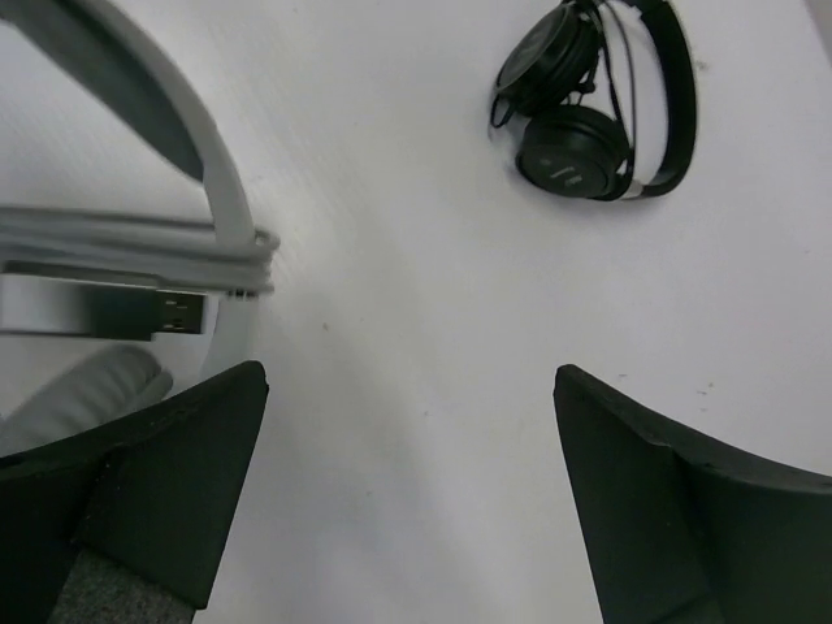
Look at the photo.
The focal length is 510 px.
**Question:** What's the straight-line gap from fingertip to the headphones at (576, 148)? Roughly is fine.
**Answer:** About 23 centimeters.

